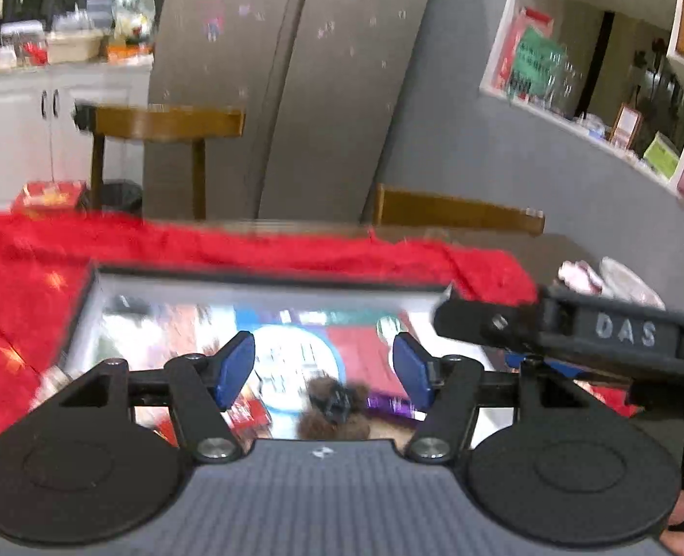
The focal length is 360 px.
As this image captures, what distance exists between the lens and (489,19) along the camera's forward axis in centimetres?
94.0

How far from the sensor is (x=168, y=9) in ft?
2.552

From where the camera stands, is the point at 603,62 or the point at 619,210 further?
the point at 603,62

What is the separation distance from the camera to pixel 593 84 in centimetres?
148.8

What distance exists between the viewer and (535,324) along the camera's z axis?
102 mm

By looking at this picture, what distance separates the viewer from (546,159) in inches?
34.53

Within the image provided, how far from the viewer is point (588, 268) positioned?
587 millimetres

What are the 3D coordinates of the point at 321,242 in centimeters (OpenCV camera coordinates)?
(-2.3, -4.0, 41.0)

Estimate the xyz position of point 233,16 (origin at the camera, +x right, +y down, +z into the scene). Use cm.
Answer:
(-33.0, -80.8, 88.1)

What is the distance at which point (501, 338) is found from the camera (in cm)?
11.5

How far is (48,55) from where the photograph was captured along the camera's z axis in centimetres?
92.6

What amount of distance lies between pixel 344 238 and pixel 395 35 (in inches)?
43.08

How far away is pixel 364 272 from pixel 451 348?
128 mm

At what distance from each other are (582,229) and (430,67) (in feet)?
2.796

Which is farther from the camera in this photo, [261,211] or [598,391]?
[261,211]

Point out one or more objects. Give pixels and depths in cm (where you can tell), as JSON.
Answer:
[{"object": "brown furry hair clip", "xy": [335, 406], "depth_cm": 20.9}, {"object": "wall shelf", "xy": [617, 70]}, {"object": "purple bar", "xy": [391, 405], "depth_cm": 24.0}, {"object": "grey rectangular box", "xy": [97, 284], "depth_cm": 23.3}, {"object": "steel fridge", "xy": [296, 70], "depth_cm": 108.3}]

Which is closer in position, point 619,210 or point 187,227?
point 187,227

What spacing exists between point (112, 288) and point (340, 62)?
1.179 meters
